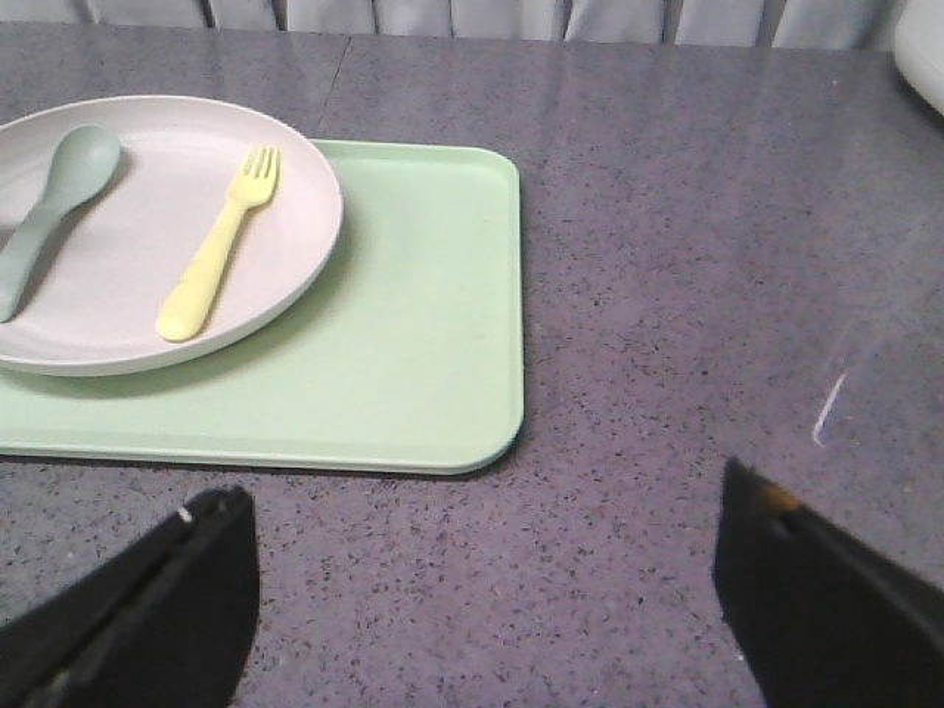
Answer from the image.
In the camera's view, shifting the gripper which way, left or right, would widen the sideways gap to the pale green spoon at pixel (86, 155)? Format: JSON Answer: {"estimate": "right"}
Treating the picture as a map oriented with north at the top, which is further south: the pale green spoon at pixel (86, 155) or the fork at pixel (185, 310)? Format: JSON Answer: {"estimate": "the fork"}
To slide the fork at pixel (185, 310) toward the centre of the photo, which side of it should you push on, left or right? Format: JSON Answer: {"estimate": "left"}
